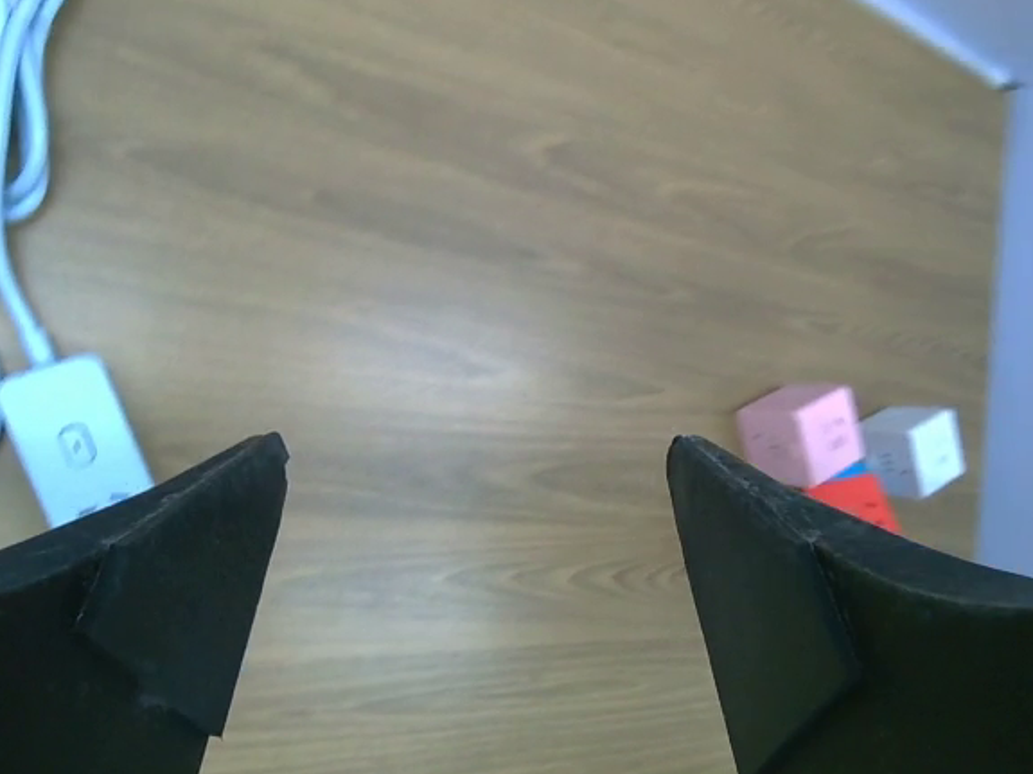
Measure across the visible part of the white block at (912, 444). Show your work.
Physical size ≈ 7.2 cm
Edges: (908, 409), (920, 496)
Size in pixels = √((920 - 908)² + (496 - 409)²) = 88 px
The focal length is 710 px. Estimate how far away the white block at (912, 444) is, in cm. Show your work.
Depth = focal length · physical size / size in pixels = 710 · 7.2 / 88 = 58.1 cm
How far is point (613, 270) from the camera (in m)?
0.491
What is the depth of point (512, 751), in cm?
44.9
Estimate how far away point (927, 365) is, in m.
0.666
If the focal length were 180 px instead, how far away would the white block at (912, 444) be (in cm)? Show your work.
Depth = focal length · physical size / size in pixels = 180 · 7.2 / 88 = 14.7 cm
